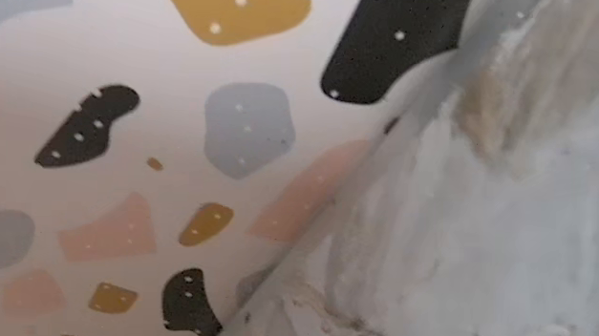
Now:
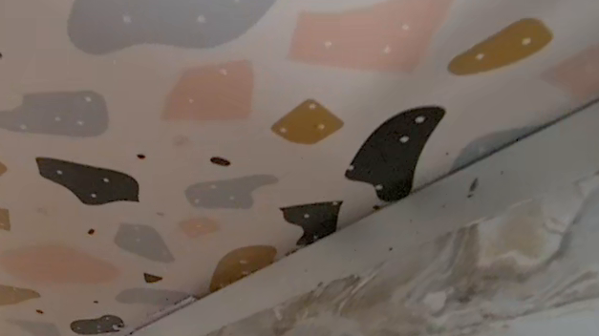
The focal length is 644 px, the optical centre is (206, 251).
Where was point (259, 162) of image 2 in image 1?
[97, 333]
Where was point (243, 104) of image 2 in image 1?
[57, 296]
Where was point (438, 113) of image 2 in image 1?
[198, 272]
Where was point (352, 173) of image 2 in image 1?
[170, 325]
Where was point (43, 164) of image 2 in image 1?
out of view
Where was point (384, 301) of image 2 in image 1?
out of view
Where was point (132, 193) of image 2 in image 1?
out of view
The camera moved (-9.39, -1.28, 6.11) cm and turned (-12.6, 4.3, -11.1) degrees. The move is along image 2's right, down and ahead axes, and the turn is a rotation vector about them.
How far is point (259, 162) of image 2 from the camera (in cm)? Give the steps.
In image 1: (97, 333)
Lens distortion: small, but non-square pixels can throw off triangulation
Depth by eye ≈ 23.8 cm
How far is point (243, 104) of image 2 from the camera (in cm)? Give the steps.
In image 1: (57, 296)
Lens distortion: small, but non-square pixels can throw off triangulation
Depth by eye ≈ 20.9 cm
